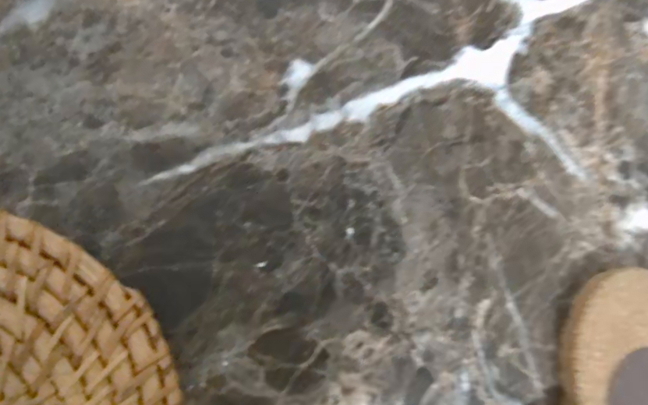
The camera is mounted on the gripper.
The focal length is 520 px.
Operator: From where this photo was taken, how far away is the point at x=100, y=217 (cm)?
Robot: about 12.9 cm
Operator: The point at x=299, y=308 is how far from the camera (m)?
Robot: about 0.133 m
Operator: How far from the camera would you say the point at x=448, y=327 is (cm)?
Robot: about 14.0 cm
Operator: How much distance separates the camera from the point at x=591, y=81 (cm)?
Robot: about 16.1 cm
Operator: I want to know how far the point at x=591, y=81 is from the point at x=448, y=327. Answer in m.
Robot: about 0.088 m
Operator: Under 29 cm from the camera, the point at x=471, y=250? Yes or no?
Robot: yes
